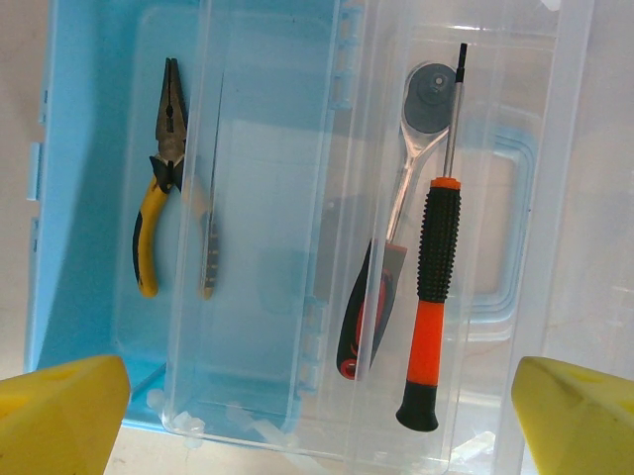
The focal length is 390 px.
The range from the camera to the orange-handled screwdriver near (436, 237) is 14.5 centimeters.
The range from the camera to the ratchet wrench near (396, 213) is 17.8 centimeters.
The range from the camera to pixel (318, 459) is 17.6 centimeters.
